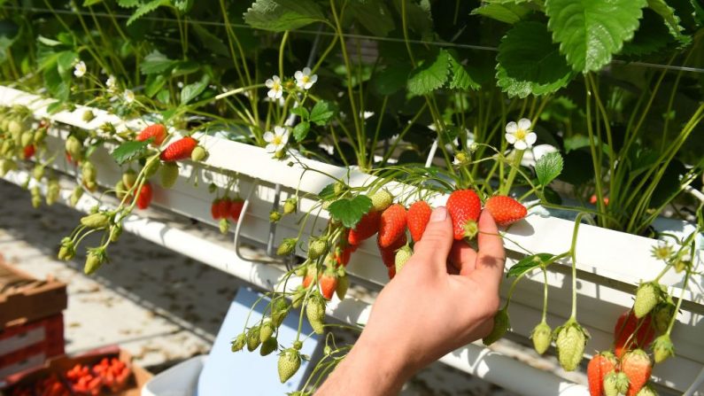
Does the unripe green strawberry @ 570,345 surpass 0.01 m in width? -> Yes
Measure the straight-line distance from the ripe red strawberry @ 463,210 to the green strawberry leaf @ 530,62. Report lengths in m. -> ~0.128 m
0.059 m of clearance, enough for the ripe red strawberry @ 463,210? -> Yes
What length does the unripe green strawberry @ 570,345 have? Report lengths in m. -> ~0.037 m
Let me know the length of the ripe red strawberry @ 463,210. Report lengths in m. -> ~0.040 m
how far away is the green strawberry leaf @ 530,62 from the camera in this shot
Report lengths in m. -> ~0.855 m
